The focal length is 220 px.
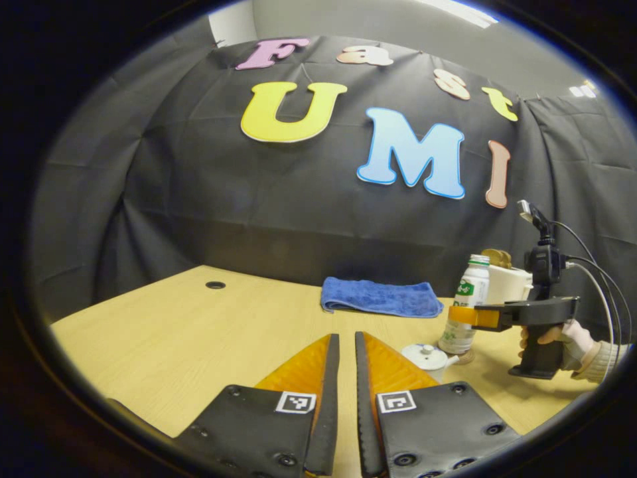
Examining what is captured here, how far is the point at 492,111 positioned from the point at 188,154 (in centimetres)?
131.6

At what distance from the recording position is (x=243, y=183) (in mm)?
613

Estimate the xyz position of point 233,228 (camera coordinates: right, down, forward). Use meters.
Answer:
(-0.274, -0.037, 0.637)

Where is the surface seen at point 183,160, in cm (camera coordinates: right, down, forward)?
(-48.4, -30.9, 58.2)

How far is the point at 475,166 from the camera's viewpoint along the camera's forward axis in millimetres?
572

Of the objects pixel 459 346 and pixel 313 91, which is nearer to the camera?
pixel 459 346

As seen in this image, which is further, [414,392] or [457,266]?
[457,266]

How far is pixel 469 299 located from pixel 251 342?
1.240ft

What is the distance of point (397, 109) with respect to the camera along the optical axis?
23.44 inches

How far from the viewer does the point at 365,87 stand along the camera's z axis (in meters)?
0.606

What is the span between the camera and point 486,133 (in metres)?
0.559

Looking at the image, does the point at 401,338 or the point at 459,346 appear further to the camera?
the point at 401,338

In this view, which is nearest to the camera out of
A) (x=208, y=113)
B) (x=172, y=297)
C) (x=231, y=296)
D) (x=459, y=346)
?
(x=459, y=346)

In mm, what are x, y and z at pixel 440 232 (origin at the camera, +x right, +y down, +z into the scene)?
(393, -25, 603)

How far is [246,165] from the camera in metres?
0.604

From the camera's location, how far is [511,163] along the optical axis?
553 millimetres

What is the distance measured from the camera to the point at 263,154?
23.75 inches

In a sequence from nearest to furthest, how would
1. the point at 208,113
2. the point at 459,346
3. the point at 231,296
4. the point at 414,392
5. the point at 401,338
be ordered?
the point at 414,392 < the point at 459,346 < the point at 401,338 < the point at 231,296 < the point at 208,113

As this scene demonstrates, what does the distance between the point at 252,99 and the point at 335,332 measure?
0.859 meters

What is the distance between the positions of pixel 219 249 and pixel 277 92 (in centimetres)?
67.3

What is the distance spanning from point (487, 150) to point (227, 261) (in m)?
1.095

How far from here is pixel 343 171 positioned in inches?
24.13

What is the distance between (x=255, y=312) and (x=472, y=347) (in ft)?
1.588
